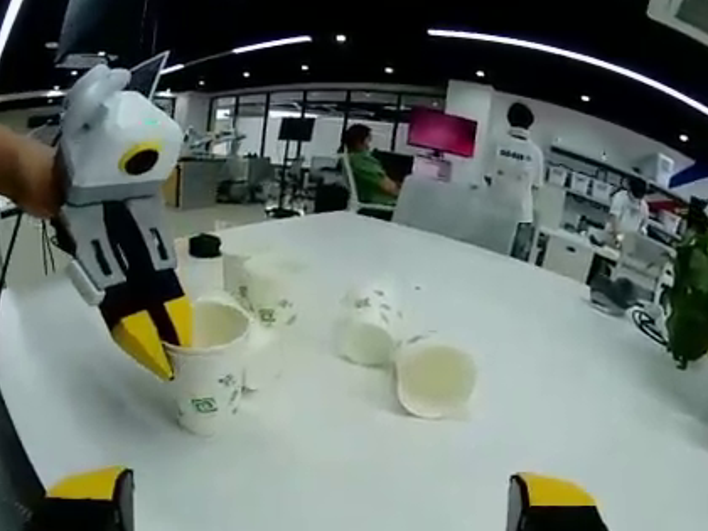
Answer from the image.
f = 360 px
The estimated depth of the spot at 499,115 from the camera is 4223 millimetres.
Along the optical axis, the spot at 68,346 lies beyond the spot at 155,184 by 65 millimetres.
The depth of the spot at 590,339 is 516 millimetres.
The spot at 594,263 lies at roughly 2371 millimetres from the camera.
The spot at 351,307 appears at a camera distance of 388 millimetres.
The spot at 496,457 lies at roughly 250 millimetres from the camera.
